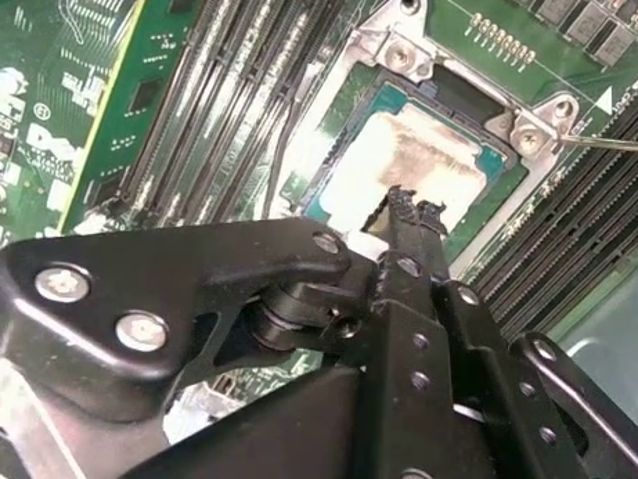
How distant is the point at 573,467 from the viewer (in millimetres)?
77

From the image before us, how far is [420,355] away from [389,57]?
0.324 feet

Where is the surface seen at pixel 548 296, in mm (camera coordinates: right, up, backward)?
(85, -21, -196)

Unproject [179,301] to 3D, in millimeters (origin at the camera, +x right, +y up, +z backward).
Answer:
(-20, -9, -80)

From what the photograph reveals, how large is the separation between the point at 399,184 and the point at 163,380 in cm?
11.8

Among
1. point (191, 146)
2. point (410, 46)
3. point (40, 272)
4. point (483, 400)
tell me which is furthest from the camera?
point (191, 146)

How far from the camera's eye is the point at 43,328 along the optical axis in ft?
0.214

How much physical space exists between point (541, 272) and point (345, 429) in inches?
5.52

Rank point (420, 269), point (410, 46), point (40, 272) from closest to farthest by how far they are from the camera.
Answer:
point (40, 272)
point (420, 269)
point (410, 46)

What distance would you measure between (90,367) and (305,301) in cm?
4.8

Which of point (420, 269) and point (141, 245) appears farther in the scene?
point (420, 269)

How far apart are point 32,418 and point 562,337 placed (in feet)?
0.622

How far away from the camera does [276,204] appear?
189mm

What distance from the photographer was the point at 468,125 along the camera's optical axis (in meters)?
0.165

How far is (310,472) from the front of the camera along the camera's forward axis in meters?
0.065

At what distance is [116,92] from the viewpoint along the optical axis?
0.144 metres

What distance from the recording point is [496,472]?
0.079 meters

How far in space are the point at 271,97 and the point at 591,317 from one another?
14.0 cm

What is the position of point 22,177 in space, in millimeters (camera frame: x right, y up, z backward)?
(-101, 21, -197)

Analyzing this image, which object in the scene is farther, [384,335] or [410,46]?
[410,46]

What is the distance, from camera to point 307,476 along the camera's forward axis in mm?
64

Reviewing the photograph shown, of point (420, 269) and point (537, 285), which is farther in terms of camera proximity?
point (537, 285)

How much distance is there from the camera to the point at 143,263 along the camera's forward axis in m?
0.083
